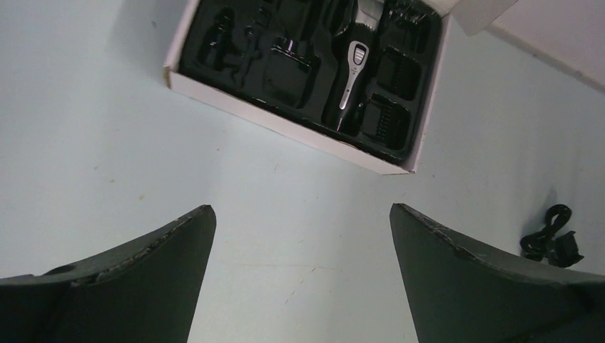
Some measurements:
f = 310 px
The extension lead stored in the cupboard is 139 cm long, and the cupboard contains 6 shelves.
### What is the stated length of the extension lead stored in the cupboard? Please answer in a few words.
139 cm

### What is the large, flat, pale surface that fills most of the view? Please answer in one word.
Table

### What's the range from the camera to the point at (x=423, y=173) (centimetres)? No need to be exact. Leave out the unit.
42

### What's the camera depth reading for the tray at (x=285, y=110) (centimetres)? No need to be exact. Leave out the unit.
29

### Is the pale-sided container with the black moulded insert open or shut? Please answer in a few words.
It is open

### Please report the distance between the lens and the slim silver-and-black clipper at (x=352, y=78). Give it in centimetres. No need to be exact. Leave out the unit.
33

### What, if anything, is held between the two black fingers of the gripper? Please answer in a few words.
Nothing is held

